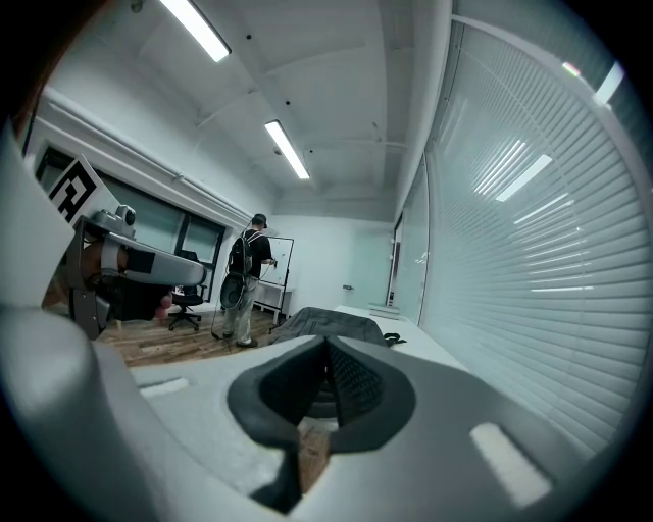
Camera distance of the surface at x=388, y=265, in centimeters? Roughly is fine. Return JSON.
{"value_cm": 316}
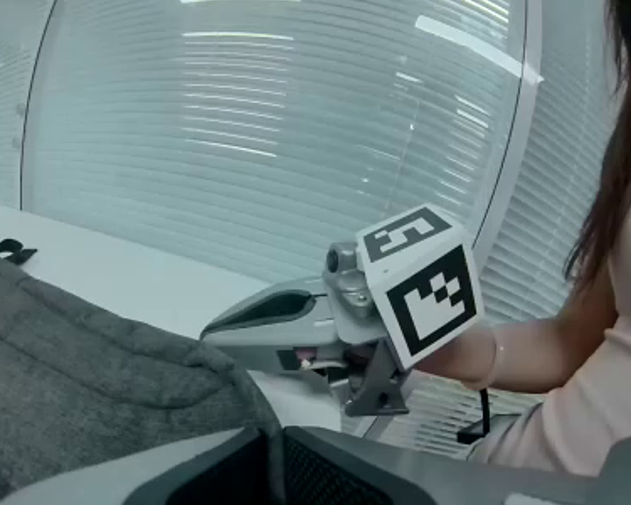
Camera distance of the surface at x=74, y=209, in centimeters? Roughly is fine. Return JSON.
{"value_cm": 46}
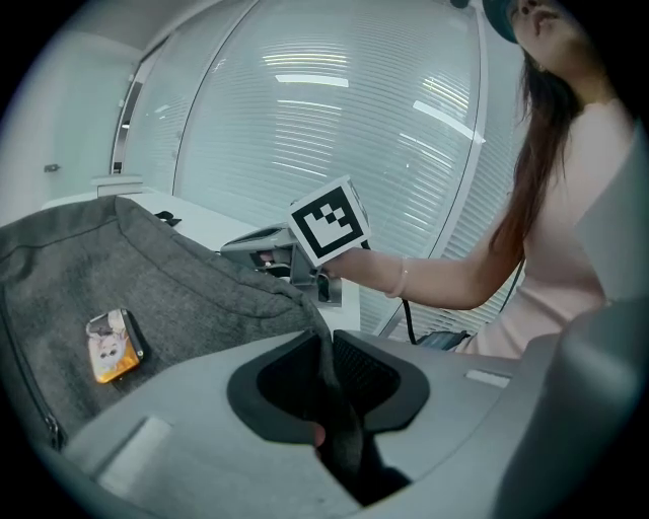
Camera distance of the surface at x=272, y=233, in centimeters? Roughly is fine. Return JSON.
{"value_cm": 21}
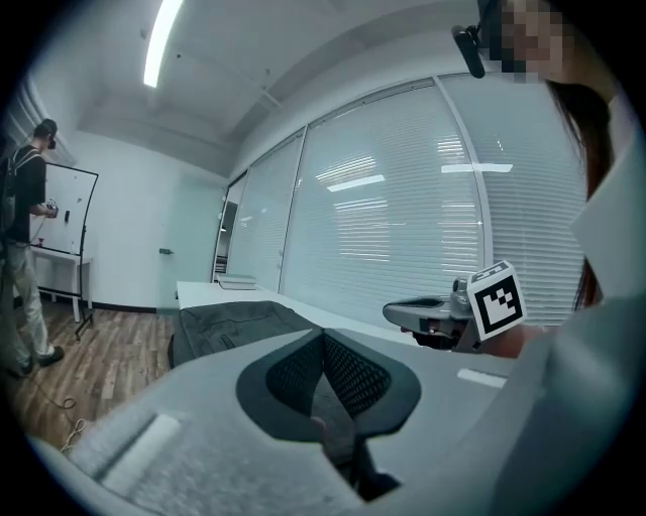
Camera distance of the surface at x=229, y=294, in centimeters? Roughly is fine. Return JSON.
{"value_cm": 77}
